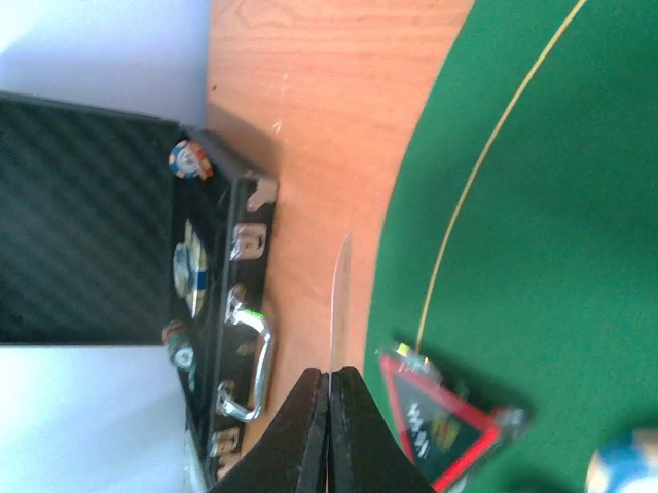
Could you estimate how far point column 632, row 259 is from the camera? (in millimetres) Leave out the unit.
100
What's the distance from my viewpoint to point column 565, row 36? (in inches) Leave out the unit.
4.4
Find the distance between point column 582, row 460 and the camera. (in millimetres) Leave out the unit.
112
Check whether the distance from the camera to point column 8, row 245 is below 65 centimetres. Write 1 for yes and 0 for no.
1
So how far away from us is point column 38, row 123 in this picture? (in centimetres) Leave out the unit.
40.4
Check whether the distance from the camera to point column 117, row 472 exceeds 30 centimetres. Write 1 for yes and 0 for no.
1
